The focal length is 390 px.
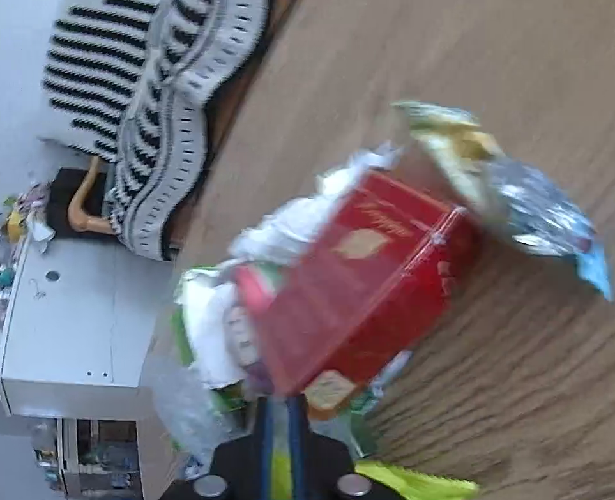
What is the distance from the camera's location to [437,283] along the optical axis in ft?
0.456

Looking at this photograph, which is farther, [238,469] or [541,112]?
[541,112]

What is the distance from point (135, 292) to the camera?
1.665m

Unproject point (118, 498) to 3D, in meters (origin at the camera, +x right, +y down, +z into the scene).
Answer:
(-1.658, 2.123, 2.620)

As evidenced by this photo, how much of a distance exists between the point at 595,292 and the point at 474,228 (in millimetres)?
51

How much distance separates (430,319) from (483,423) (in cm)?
4.5

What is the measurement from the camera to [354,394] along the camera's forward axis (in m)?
0.150

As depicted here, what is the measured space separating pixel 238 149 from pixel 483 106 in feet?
0.893

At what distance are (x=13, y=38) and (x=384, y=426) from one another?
187.3 cm

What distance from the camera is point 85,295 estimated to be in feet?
4.929

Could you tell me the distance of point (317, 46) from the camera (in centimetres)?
27.6

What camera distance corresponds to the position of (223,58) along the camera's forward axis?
0.876m

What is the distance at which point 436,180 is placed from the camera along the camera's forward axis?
16.7 centimetres

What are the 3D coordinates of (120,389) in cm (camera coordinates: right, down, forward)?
(-71.4, 51.4, 129.9)

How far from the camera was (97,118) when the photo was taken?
4.546 ft

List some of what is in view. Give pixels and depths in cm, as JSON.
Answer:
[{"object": "white cabinet", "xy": [66, 331], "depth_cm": 132.6}, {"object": "foil snack bag", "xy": [532, 210], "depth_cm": 10.9}, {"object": "red box", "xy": [359, 286], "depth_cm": 14.4}]

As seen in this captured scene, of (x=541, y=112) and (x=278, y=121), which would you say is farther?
(x=278, y=121)

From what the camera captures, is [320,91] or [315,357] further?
[320,91]
